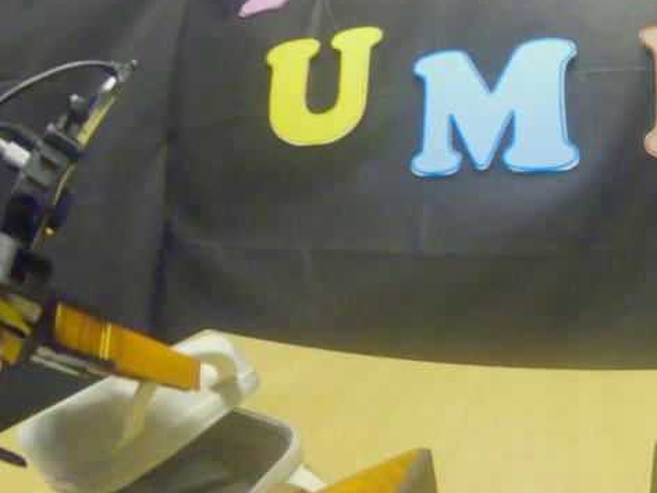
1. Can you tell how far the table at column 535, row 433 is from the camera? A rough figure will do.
About 46 centimeters from the camera.
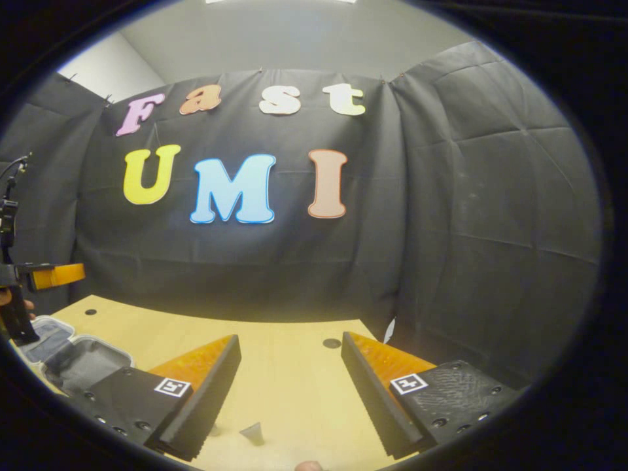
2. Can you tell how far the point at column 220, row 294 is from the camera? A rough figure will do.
About 66 centimeters from the camera.
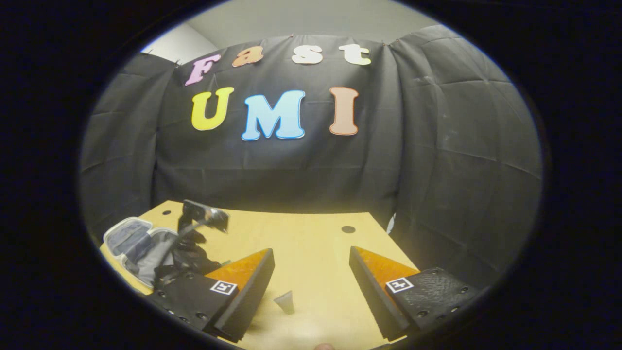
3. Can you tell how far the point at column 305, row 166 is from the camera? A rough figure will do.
About 70 centimeters from the camera.
